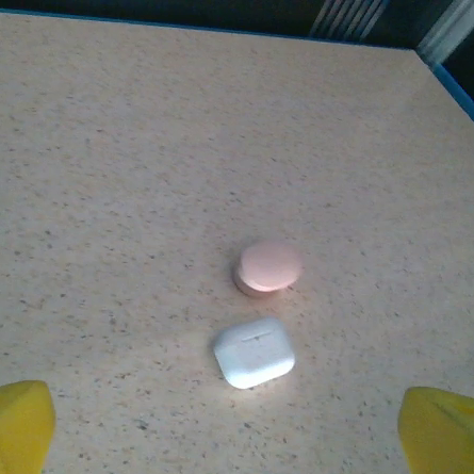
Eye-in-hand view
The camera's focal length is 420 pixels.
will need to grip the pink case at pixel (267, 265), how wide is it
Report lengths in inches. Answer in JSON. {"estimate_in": 1.7}
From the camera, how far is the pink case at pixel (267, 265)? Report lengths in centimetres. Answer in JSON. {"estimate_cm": 33.3}
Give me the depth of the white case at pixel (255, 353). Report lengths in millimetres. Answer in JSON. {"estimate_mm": 294}
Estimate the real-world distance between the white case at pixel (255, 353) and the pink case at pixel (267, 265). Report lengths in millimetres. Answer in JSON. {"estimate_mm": 74}
